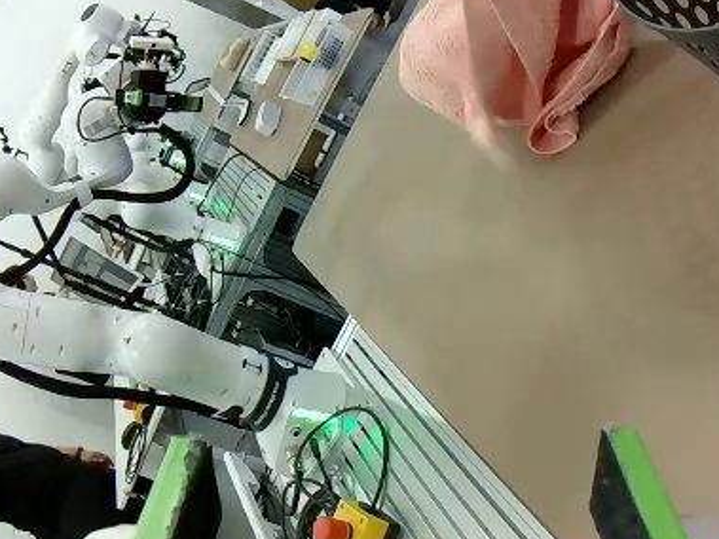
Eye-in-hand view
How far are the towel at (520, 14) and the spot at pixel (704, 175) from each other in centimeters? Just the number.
22.7
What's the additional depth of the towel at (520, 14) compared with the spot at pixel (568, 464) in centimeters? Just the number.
8.2
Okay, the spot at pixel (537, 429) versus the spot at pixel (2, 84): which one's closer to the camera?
spot at pixel (537, 429)
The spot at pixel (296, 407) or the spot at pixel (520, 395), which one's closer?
spot at pixel (520, 395)
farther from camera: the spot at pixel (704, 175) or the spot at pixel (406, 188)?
spot at pixel (406, 188)
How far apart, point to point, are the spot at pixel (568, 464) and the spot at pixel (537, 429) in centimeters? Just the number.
5.1
